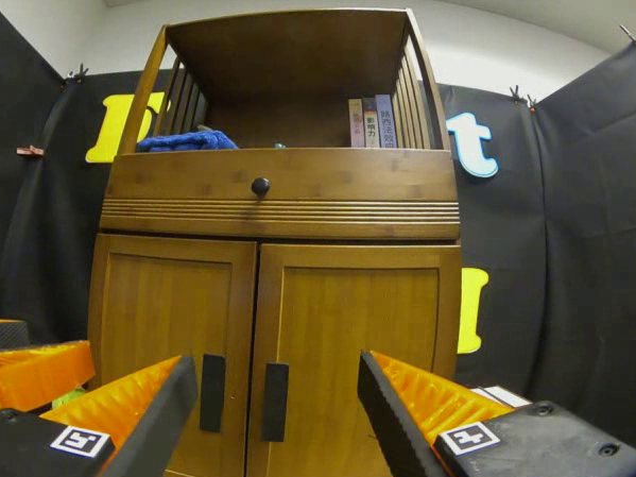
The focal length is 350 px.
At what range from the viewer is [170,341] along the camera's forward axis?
17.50 inches

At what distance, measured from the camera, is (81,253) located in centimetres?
84.9

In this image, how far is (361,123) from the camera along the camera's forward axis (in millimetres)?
768

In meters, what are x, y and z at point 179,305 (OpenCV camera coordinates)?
(-0.194, 0.114, 0.454)

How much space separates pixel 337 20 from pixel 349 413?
867mm

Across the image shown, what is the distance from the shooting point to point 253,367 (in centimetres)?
43.5

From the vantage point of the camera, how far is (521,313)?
1.03m

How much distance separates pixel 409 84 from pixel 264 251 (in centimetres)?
57.2

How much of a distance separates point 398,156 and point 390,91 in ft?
1.81

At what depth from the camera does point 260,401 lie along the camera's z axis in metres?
0.42

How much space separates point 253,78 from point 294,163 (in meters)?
0.55

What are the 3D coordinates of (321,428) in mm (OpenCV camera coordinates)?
(14, 307, 417)

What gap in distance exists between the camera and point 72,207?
34.03 inches

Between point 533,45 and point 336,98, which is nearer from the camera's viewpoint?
point 336,98

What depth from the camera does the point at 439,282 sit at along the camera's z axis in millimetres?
444

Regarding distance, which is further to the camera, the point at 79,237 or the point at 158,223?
the point at 79,237

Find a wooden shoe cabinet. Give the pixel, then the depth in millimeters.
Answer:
[277,280], 454 millimeters

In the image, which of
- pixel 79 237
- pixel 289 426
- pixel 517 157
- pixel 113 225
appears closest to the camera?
pixel 289 426
